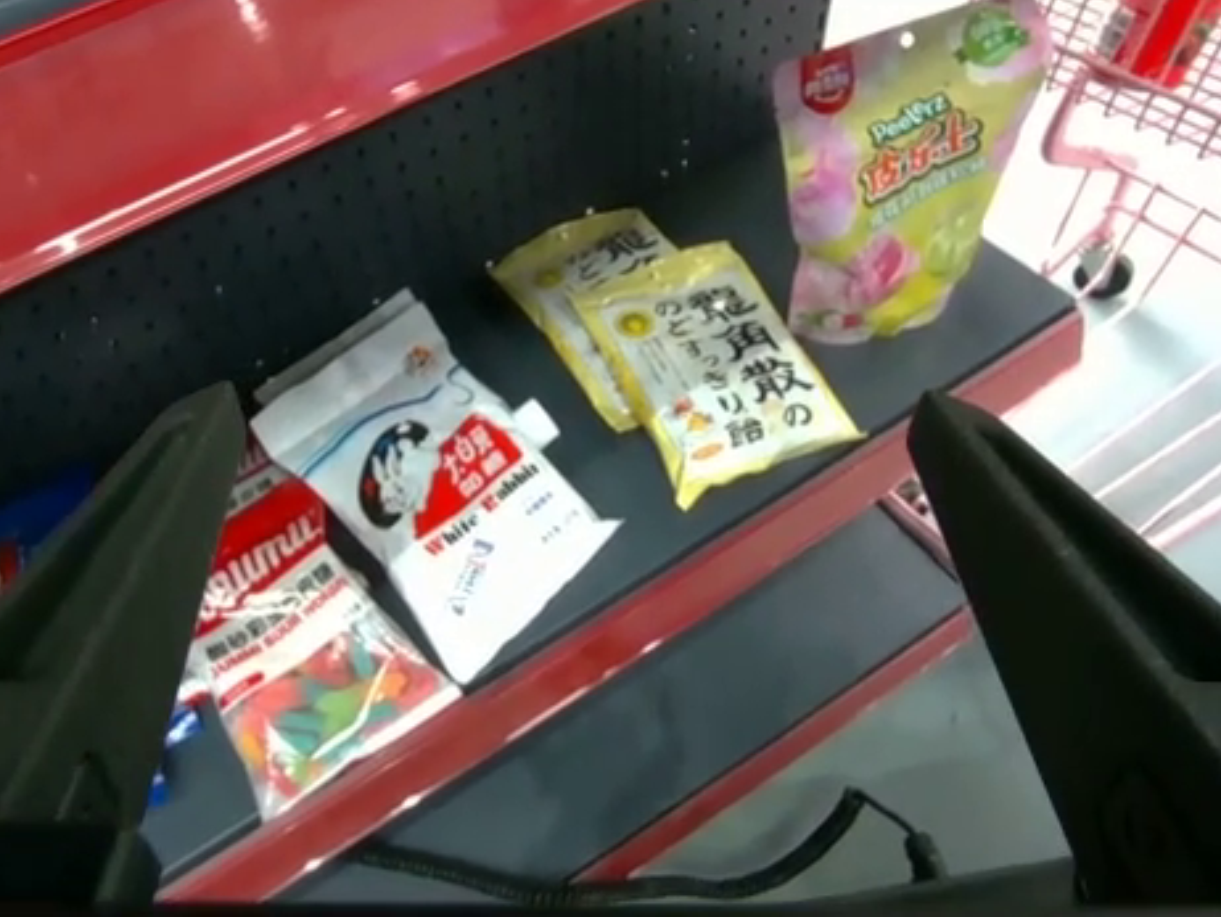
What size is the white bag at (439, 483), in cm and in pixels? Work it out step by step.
True span: about 21.0 cm
Edges: (338, 359), (541, 609)
Span in pixels = sqrt((541 - 338)^2 + (609 - 359)^2) = 322 px
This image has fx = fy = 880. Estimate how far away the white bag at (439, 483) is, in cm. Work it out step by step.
Depth = focal length * true span / span in pixels = 880 * 21.0 / 322 = 57.4 cm
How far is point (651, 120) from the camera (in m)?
0.672
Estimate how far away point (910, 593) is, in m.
0.924
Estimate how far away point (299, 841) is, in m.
0.489
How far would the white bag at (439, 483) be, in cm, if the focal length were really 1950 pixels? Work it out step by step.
Depth = focal length * true span / span in pixels = 1950 * 21.0 / 322 = 127.2 cm
